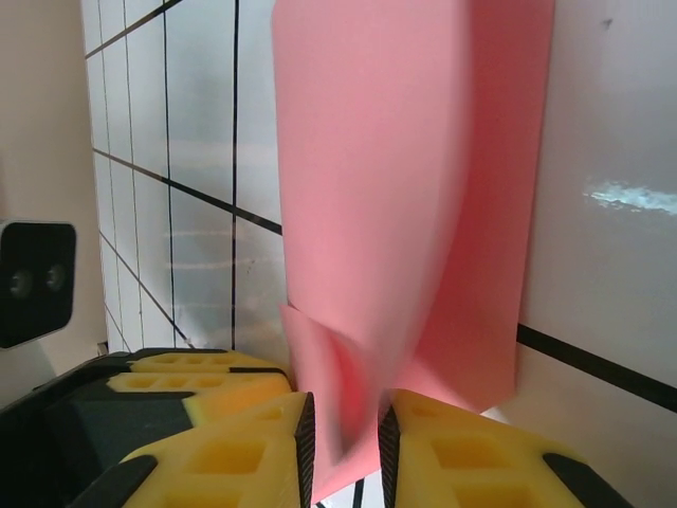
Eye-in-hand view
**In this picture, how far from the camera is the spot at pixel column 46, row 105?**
about 0.531m

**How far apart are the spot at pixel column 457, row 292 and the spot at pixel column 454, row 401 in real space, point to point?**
about 0.024m

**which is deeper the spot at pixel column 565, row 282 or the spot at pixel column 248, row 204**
the spot at pixel column 248, row 204

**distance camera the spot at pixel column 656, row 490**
about 0.070m

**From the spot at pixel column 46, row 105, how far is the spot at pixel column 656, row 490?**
about 0.673m

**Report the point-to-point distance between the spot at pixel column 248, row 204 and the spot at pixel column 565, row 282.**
about 0.133m

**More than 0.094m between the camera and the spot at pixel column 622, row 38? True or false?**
false

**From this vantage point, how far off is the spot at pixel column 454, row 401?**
about 0.091m

